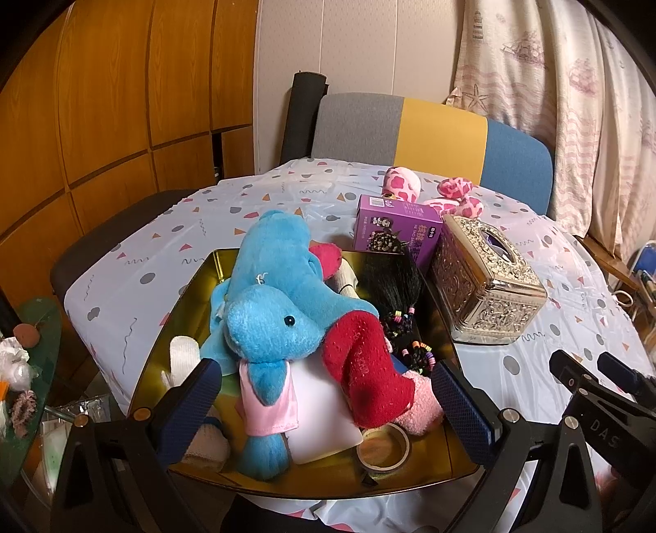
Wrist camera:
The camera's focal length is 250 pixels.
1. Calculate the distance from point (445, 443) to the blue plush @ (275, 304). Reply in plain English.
Going straight from point (445, 443) to the blue plush @ (275, 304) covers 19.5 centimetres.
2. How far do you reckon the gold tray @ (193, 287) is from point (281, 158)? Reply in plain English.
Taking depth into account, the gold tray @ (193, 287) and point (281, 158) are 109.8 centimetres apart.
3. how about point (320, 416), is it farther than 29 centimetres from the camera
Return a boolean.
False
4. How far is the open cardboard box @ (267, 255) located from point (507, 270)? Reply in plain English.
The camera can't see the open cardboard box from here.
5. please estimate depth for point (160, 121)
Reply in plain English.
Point (160, 121) appears at a camera distance of 66.7 centimetres.
